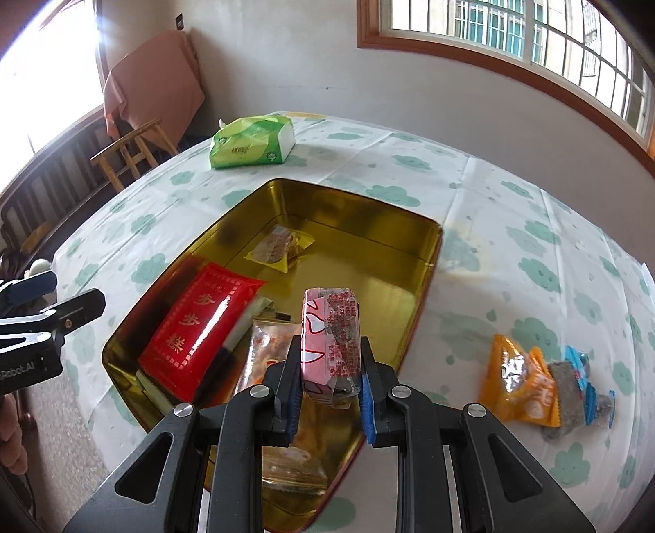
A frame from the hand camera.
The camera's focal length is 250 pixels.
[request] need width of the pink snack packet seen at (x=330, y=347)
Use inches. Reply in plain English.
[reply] Close to 0.9 inches.
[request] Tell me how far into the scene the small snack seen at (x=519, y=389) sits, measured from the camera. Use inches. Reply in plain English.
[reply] The depth is 4.9 inches.
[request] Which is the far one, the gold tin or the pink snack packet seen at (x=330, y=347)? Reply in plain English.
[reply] I'd go with the gold tin.
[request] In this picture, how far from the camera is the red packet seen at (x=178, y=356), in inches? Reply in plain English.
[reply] Maybe 5.6 inches.
